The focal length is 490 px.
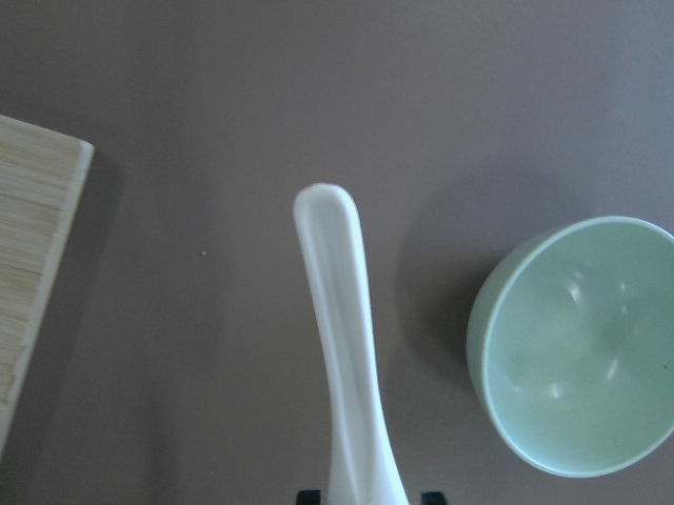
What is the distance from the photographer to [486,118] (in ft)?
0.896

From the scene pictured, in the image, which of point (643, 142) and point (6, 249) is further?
point (643, 142)

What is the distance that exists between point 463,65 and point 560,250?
11.4 centimetres

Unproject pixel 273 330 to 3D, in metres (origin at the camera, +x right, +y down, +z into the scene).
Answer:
(-0.034, 0.040, 0.260)

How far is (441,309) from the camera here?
0.278 metres

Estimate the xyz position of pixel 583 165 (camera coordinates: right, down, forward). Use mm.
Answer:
(145, -53, 289)

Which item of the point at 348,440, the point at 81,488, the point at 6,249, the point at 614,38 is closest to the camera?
the point at 348,440

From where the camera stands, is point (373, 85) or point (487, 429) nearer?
point (373, 85)

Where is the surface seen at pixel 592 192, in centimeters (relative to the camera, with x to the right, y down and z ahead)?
(15.2, -3.8, 29.1)

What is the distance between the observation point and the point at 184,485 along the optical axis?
0.848ft

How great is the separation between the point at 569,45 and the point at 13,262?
0.314 m

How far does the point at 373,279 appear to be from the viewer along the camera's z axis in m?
0.268

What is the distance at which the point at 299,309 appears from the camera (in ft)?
0.858

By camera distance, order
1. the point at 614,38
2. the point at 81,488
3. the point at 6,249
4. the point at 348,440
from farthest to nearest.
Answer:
the point at 614,38, the point at 81,488, the point at 6,249, the point at 348,440

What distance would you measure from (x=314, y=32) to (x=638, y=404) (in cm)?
26.6

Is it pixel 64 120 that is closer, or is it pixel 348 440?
pixel 348 440

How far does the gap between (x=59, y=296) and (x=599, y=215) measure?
0.301 metres

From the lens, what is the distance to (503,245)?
28.2 cm

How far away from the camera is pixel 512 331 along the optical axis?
0.277 metres

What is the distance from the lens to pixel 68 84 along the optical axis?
0.235 m

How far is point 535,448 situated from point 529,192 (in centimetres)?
14.0

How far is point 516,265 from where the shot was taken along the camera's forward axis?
0.225 metres

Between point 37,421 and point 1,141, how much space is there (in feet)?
0.445
